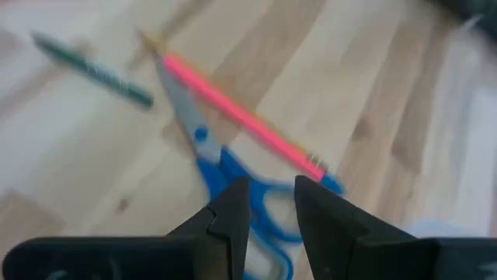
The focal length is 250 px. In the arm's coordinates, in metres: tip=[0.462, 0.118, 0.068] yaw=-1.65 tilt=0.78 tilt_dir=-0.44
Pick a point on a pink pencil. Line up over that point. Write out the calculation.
Pink pencil: at (287, 150)
Spot straight below the gripper: (226, 204)
Offset right in the picture ≈ 0.050 m
Offset up in the picture ≈ 0.045 m
Picture right, in the arm's axes = (cos(yaw), sin(yaw)) = (cos(-1.65), sin(-1.65)) = (-0.079, -0.997)
Picture up, in the arm's axes = (-sin(yaw), cos(yaw)) = (0.997, -0.079)
Move = offset right × picture right + offset up × picture up = 0.050 × (-0.079, -0.997) + 0.045 × (0.997, -0.079) = (0.041, -0.053) m
Goal = tip + move = (0.462, 0.118) + (0.041, -0.053) = (0.503, 0.065) m
Length of the move = √(0.041² + (-0.053)²) = 0.067 m
Lined up to begin with (within 0.02 m)? 0.067 ≥ 0.02, so no
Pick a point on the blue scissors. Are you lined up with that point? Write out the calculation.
Blue scissors: at (221, 168)
Spot straight below the gripper: (226, 204)
Offset right in the picture ≈ -0.006 m
Offset up in the picture ≈ 0.025 m
Picture right, in the arm's axes = (cos(yaw), sin(yaw)) = (cos(-1.65), sin(-1.65)) = (-0.079, -0.997)
Picture up, in the arm's axes = (-sin(yaw), cos(yaw)) = (0.997, -0.079)
Move = offset right × picture right + offset up × picture up = -0.006 × (-0.079, -0.997) + 0.025 × (0.997, -0.079) = (0.025, 0.004) m
Goal = tip + move = (0.462, 0.118) + (0.025, 0.004) = (0.487, 0.122) m
Length of the move = √(0.025² + 0.004²) = 0.025 m
Lined up (within 0.02 m)? 0.025 ≥ 0.02, so no
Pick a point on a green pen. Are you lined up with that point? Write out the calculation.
Green pen: at (59, 51)
Spot straight below the gripper: (226, 204)
Offset right in the picture ≈ -0.124 m
Offset up in the picture ≈ 0.098 m
Picture right, in the arm's axes = (cos(yaw), sin(yaw)) = (cos(-1.65), sin(-1.65)) = (-0.079, -0.997)
Picture up, in the arm's axes = (-sin(yaw), cos(yaw)) = (0.997, -0.079)
Move = offset right × picture right + offset up × picture up = -0.124 × (-0.079, -0.997) + 0.098 × (0.997, -0.079) = (0.108, 0.116) m
Goal = tip + move = (0.462, 0.118) + (0.108, 0.116) = (0.570, 0.234) m
Length of the move = √(0.108² + 0.116²) = 0.158 m
Lined up (within 0.02 m)? 0.158 ≥ 0.02, so no
